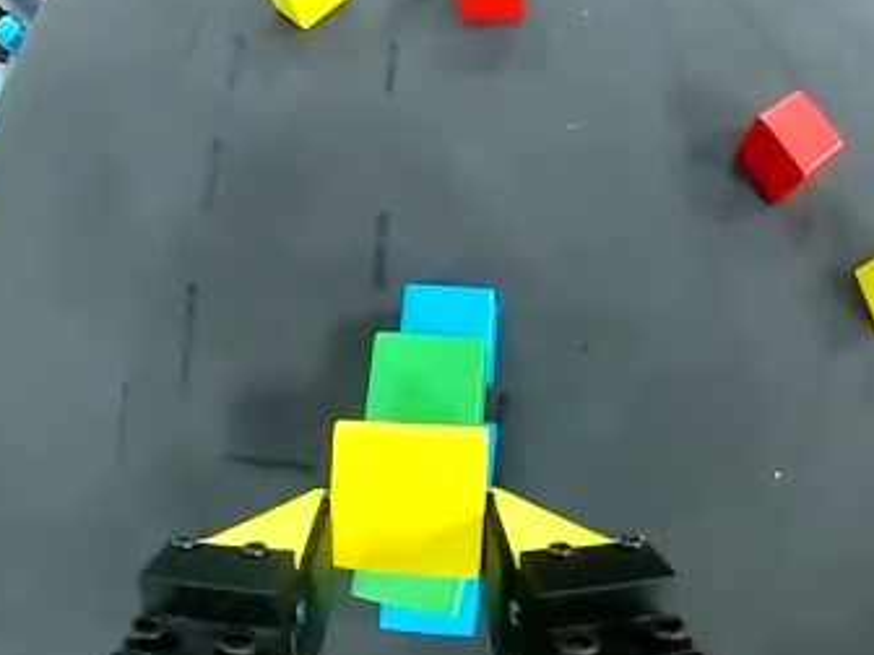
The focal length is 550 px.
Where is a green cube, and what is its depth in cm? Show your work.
Position in the image: (422, 375)
Opposite edges: (369, 376), (484, 382)
Size in pixels = √((484 - 369)² + (382 - 376)²) = 115 px
Real size ≈ 3.0 cm
Depth = focal length · real size / size in pixels = 550 · 3.0 / 115 = 14.3 cm
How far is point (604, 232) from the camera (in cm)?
20.2
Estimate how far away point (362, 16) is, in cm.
25.1
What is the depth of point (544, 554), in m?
0.08
